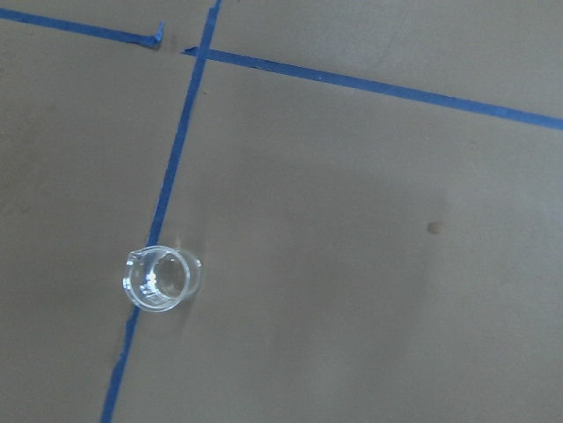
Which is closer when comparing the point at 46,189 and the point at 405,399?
the point at 405,399

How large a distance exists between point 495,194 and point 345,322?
0.580 ft

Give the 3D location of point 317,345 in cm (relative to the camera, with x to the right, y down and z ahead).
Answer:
(3.0, 11.9, 35.7)

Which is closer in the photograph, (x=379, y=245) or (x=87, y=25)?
(x=379, y=245)

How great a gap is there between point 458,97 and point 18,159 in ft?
1.356

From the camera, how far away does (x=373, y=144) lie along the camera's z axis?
0.371 m

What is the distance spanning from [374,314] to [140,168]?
25.0 cm

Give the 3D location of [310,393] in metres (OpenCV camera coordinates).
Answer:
(0.025, 0.159, 0.354)

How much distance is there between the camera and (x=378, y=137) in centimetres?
37.2

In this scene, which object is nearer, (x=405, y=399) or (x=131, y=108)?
(x=405, y=399)

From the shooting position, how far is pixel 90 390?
0.360 meters

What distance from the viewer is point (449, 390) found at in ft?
1.151

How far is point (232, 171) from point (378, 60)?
0.559ft

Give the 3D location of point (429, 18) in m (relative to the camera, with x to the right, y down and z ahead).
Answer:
(0.138, -0.179, 0.380)

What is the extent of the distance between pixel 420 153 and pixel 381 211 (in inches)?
2.53

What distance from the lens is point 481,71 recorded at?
37.4 cm

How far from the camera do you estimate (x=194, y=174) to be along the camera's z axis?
37.5 cm

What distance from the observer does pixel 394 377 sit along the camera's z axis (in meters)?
0.353

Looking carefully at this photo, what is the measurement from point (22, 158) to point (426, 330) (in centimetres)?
40.2

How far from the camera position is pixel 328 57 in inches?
14.97

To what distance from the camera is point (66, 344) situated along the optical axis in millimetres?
364
